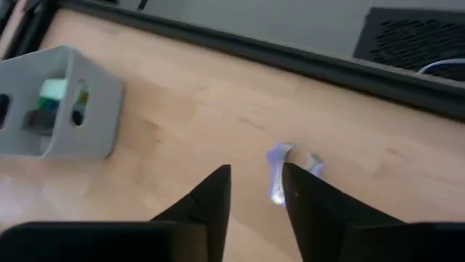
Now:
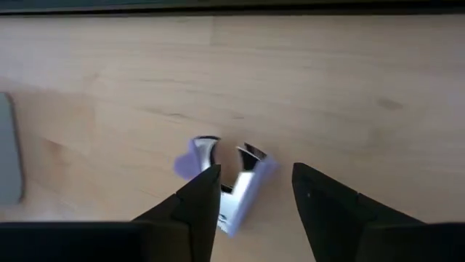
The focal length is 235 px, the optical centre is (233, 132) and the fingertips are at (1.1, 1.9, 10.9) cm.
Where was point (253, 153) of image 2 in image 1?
[314, 159]
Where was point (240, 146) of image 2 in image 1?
[308, 154]
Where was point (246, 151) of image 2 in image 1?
[310, 157]
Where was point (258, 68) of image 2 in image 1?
[321, 114]
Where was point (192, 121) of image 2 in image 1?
[271, 134]
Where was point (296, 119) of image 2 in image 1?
[339, 146]
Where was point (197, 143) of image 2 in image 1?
[280, 145]
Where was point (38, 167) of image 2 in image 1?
[131, 137]
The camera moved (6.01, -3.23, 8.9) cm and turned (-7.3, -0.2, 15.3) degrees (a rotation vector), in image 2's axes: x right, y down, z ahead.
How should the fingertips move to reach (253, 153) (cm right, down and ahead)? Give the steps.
Same point in image 1: (314, 159)
Lens distortion: small
Without the rotation = (314, 159) rotated by (7.3, 0.2, -15.3) degrees = (315, 107)
Shift in x = 315 - 253 = 62 px
Pixels from centre = 315 - 233 = 82 px
Depth = (focal length * move right - pixels from centre * move ahead) / shift = (235 * 6.01 - 82 * 8.9) / 62 = (1412.35 - 729.8) / 62 = 682.55 / 62 = 11.0 cm
Right of the camera = (x - centre x) * depth / focal length = (253 - 233) * 11.0 / 235 = 0.9 cm
Down from the camera = (y - centre y) * depth / focal length = (153 - 132) * 11.0 / 235 = 1.0 cm
Offset = (right, down, depth) - fingertips = (0.9, 1.0, 11.0) - (1.1, 1.9, 10.9) = (-0.2, -0.9, 0.1) cm
Would the fingertips close on that exact spot? yes
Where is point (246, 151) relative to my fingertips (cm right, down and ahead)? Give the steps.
Same point in image 1: (310, 157)
Lens distortion: small
Without the rotation = (310, 157) rotated by (7.3, 0.2, -15.3) degrees = (311, 106)
Shift in x = 311 - 246 = 65 px
Pixels from centre = 311 - 233 = 78 px
Depth = (focal length * move right - pixels from centre * move ahead) / shift = (235 * 6.01 - 78 * 8.9) / 65 = (1412.35 - 694.2) / 65 = 718.15 / 65 = 11.0 cm
Right of the camera = (x - centre x) * depth / focal length = (246 - 233) * 11.0 / 235 = 0.6 cm
Down from the camera = (y - centre y) * depth / focal length = (151 - 132) * 11.0 / 235 = 0.9 cm
Offset = (right, down, depth) - fingertips = (0.6, 0.9, 11.0) - (1.1, 1.9, 10.9) = (-0.5, -1.0, 0.1) cm
Would the fingertips close on that exact spot? yes
